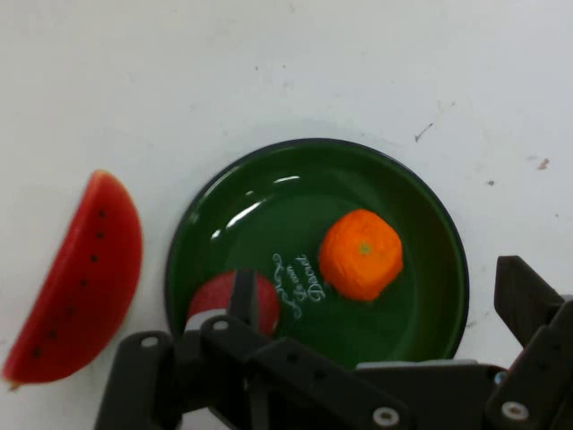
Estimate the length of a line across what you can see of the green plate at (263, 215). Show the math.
Physical size ~ 21.6 cm
Opposite edges: (180, 224), (467, 275)
Size in the image = sqrt((467 - 180)**2 + (275 - 224)**2) = 291 px
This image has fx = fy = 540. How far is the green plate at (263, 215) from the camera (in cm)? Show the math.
Distance from the camera = focal length * physical size / size in the image = 540 * 21.6 / 291 = 40.1 cm
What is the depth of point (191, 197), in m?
0.456
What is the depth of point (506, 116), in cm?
46.3
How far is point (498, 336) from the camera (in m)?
0.409
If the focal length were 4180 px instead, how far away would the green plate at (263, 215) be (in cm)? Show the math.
Distance from the camera = focal length * physical size / size in the image = 4180 * 21.6 / 291 = 310.3 cm
